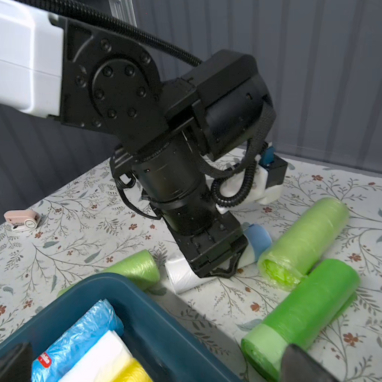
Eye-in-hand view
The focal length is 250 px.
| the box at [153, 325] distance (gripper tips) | 18.8 cm. |
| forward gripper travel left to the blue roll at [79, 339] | 12.7 cm. |
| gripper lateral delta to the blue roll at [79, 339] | Left: 8.9 cm. |
